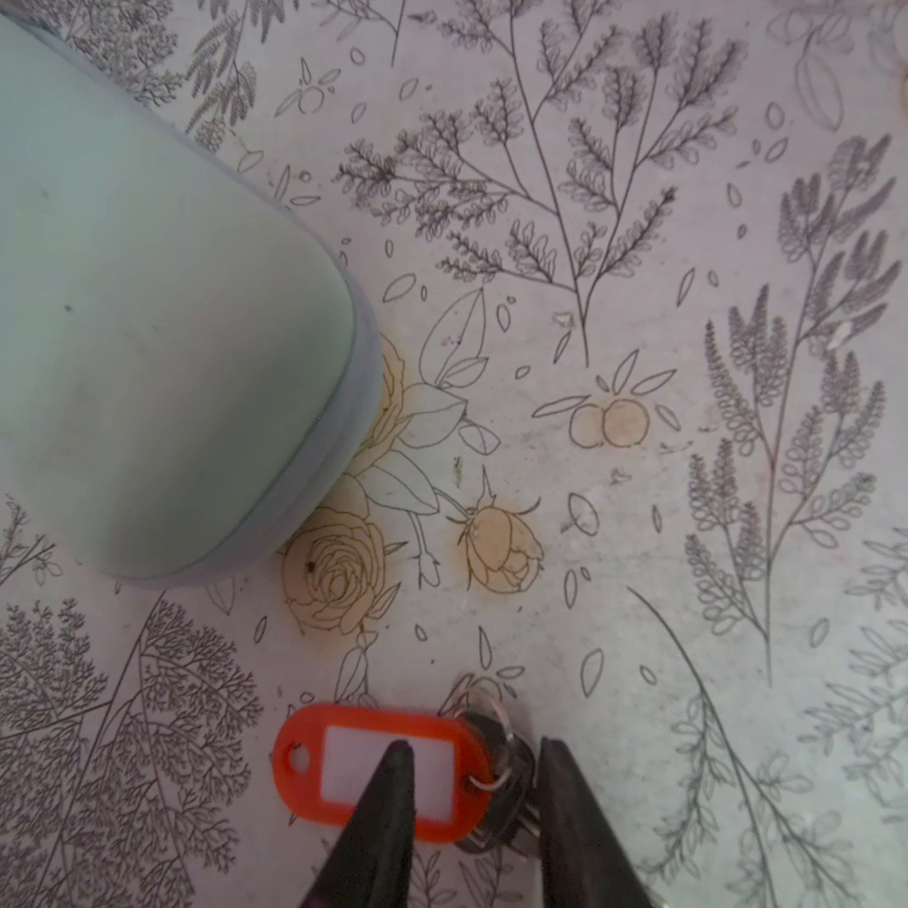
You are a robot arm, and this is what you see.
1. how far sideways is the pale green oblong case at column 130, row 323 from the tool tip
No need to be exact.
My estimate is 6 centimetres left.
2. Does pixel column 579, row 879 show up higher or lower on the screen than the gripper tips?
In the photo, pixel column 579, row 879 appears lower than the gripper tips.
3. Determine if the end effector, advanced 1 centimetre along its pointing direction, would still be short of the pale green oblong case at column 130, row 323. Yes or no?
yes
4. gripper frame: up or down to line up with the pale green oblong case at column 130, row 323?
The gripper should go up.
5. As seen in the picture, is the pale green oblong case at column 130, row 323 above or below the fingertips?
In the picture, the pale green oblong case at column 130, row 323 is above the fingertips.
